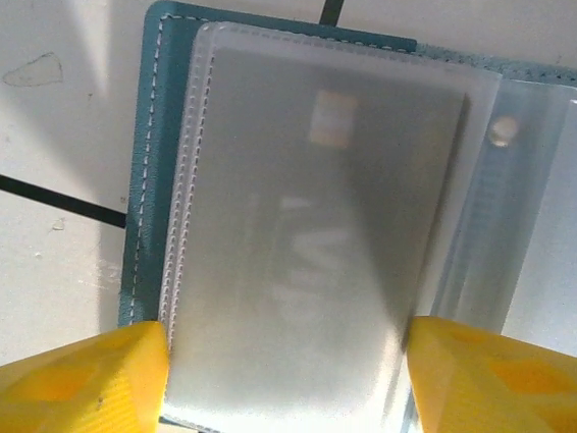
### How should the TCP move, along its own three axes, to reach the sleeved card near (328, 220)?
right 0.9 centimeters; up 2.8 centimeters; forward 0.8 centimeters

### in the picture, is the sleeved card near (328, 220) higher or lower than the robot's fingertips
higher

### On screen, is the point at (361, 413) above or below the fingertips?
below

